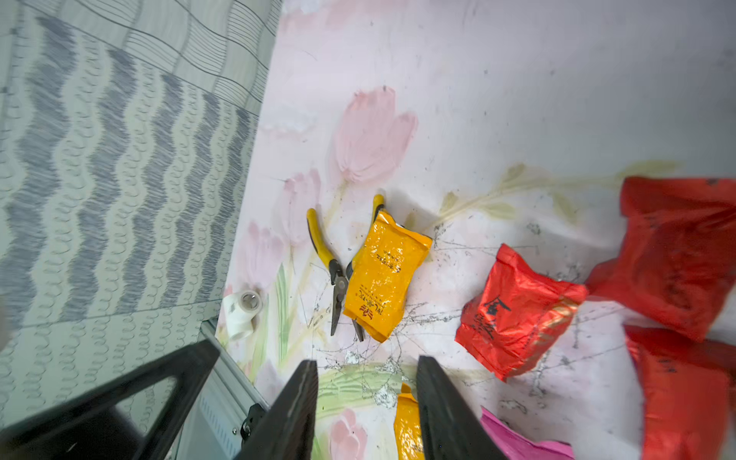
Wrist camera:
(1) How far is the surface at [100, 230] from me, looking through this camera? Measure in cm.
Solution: I'd estimate 35.8 cm.
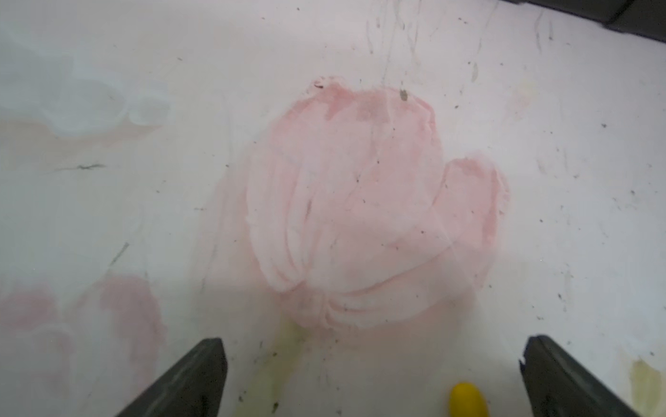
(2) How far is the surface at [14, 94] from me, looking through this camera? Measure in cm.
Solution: I'd estimate 15.1 cm.
